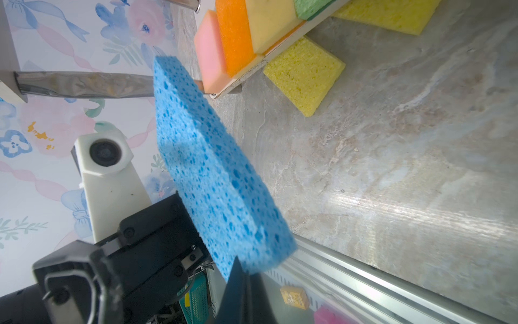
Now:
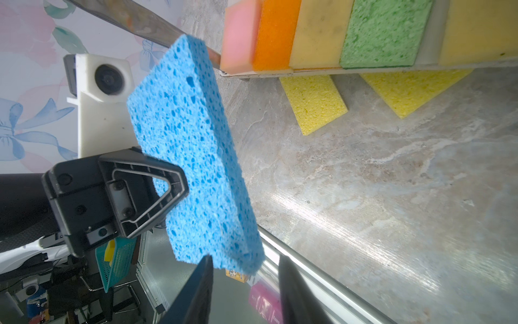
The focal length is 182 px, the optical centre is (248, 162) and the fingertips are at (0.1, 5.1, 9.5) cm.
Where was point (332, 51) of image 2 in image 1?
[285, 9]
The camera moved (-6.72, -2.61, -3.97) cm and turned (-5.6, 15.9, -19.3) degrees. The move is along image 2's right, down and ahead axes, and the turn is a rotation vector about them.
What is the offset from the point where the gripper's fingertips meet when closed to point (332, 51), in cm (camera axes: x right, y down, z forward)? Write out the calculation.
In image 1: (285, 9)
Lens distortion: small
Without the rotation = (285, 9) rotated by (5.6, -15.9, 19.3) degrees = (289, 0)
Shift in y = 0 - 51 = -51 px
Pixels from centre = 0 - 162 = -162 px
Depth = (focal length · move down - pixels from centre · move ahead) / shift = (182 · (-2.61) - (-162) · (-3.97)) / (-51) = (-475.02 - 643.14) / (-51) = -1118.16 / (-51) = 21.9 cm
Right of the camera ≈ 10.3 cm
Down from the camera ≈ -12.4 cm
Offset = (right, down, depth) - fingertips = (10.3, -12.4, 21.9) - (0.1, 5.1, 9.5) = (10.2, -17.5, 12.4) cm
Is that point where the fingertips would close? no
